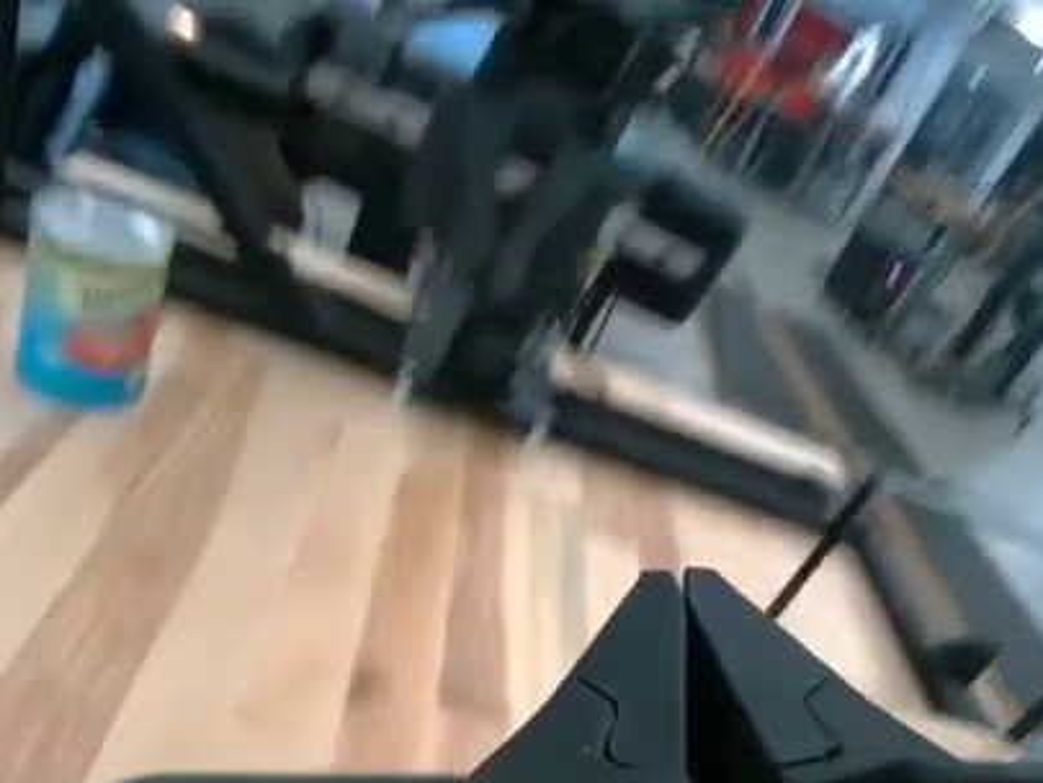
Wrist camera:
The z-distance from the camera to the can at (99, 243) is 0.43 meters.
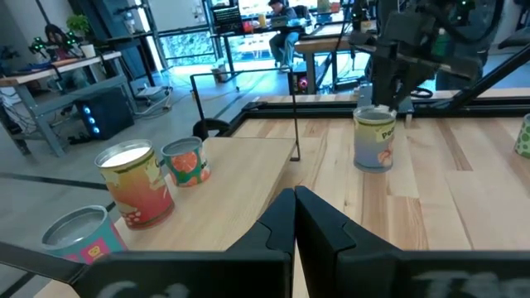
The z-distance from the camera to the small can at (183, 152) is 0.41 meters.
